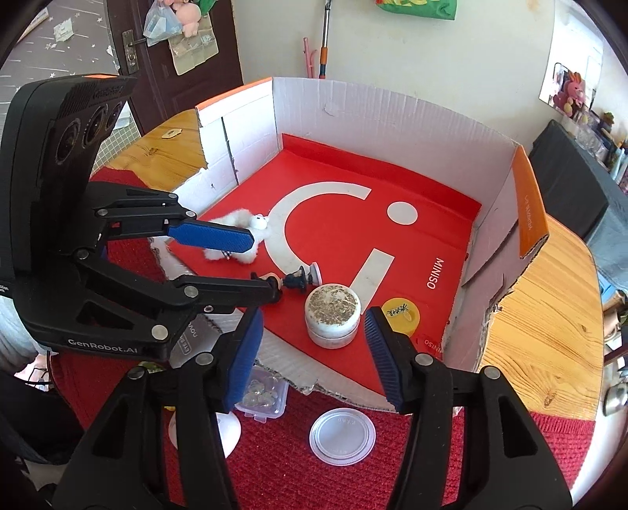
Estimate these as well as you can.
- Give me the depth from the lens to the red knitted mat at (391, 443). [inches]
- 4.6 inches.
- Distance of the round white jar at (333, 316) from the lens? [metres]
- That's 0.139 metres.
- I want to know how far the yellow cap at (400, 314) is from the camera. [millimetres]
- That's 155 millimetres.
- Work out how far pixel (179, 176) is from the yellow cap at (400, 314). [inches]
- About 13.4 inches.
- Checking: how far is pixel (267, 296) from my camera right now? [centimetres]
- It's roughly 13.9 centimetres from the lens.
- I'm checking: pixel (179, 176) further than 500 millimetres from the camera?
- no
